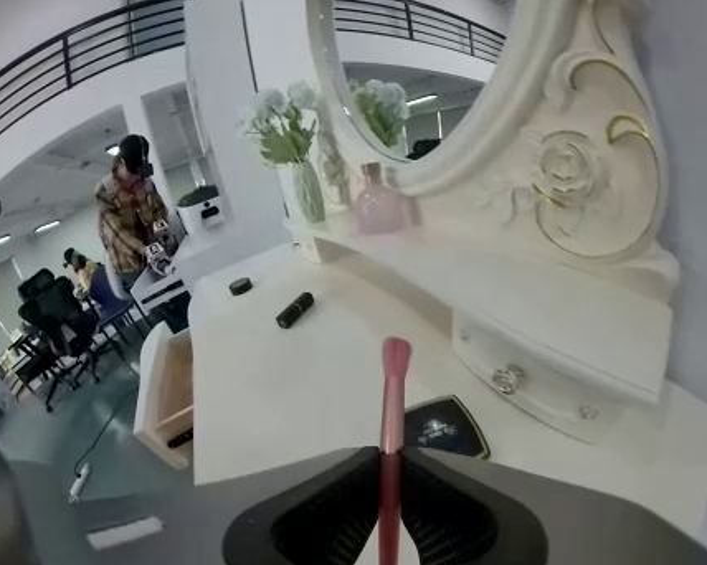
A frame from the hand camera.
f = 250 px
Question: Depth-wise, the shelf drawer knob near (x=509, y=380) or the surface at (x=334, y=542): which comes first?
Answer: surface at (x=334, y=542)

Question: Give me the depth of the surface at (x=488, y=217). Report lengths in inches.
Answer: 11

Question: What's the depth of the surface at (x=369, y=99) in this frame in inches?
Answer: 21

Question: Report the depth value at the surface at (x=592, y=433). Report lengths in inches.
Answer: 5

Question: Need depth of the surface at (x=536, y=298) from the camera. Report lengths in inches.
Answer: 7

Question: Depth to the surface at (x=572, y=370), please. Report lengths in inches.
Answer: 5

